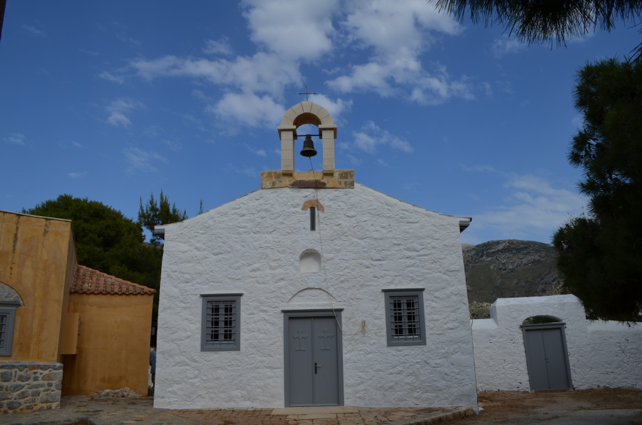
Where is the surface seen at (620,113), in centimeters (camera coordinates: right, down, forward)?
(338, -111, 596)

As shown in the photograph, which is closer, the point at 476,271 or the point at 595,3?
the point at 595,3

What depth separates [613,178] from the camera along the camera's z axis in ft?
22.5

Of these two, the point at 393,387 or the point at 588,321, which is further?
the point at 588,321

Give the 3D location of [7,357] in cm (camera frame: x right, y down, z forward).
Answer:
(-650, 301, 1098)

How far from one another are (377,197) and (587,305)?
210 inches

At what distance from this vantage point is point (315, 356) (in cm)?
1154

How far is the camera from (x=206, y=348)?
11469mm

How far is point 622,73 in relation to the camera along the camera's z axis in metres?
6.65

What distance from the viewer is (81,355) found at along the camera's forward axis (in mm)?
13914

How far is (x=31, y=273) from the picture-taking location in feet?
37.9

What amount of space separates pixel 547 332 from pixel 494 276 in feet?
79.5

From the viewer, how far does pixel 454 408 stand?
36.0 feet

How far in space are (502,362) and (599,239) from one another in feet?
28.9

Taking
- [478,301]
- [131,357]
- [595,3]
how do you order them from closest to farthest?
[595,3]
[131,357]
[478,301]

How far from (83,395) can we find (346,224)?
8.17 m

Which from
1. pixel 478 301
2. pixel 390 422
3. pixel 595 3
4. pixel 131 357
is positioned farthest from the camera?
pixel 478 301

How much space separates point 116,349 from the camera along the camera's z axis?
46.6 feet

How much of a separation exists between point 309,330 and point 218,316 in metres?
2.04

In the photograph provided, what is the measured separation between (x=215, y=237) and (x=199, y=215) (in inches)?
25.5

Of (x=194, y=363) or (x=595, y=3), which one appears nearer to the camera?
(x=595, y=3)

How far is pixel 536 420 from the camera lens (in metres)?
9.78

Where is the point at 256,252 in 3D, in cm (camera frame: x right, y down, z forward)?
(-146, 92, 1201)
